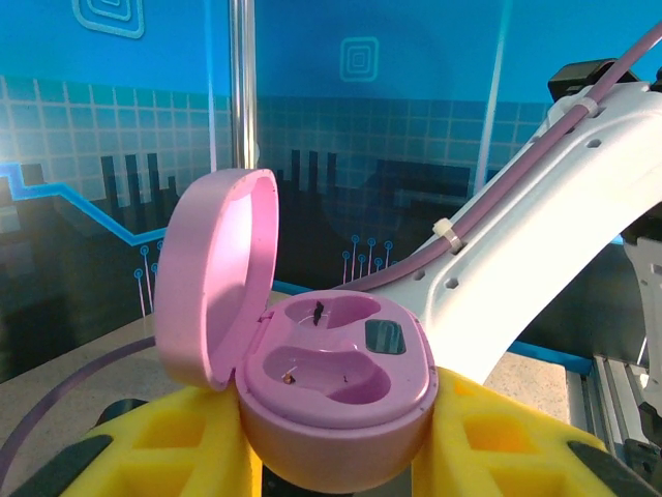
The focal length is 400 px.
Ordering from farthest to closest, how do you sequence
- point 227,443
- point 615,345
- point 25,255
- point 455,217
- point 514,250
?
point 615,345 > point 25,255 > point 455,217 > point 514,250 > point 227,443

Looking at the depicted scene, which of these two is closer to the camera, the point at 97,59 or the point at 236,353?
the point at 236,353

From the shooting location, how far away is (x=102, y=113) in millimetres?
623

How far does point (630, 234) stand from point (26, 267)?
2.294 feet

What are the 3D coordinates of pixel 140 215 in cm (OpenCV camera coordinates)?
(-34.0, -5.7, 71.4)

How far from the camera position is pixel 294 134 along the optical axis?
0.849m

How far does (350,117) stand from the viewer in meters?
0.783

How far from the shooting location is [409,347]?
8.4cm

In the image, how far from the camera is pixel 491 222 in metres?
0.191

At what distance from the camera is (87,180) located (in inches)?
24.37

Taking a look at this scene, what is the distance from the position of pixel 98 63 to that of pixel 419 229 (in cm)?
60.0

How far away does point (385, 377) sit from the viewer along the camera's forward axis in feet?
0.244

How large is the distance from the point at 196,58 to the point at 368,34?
12.94 inches

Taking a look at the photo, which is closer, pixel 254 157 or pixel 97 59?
pixel 97 59

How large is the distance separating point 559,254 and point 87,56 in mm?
677

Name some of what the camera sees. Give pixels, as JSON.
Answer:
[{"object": "pink charging case", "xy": [336, 400]}, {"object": "lid", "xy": [212, 274]}]

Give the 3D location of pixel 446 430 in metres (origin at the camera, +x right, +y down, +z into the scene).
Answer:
(0.019, 0.029, 0.064)

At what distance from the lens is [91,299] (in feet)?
2.153
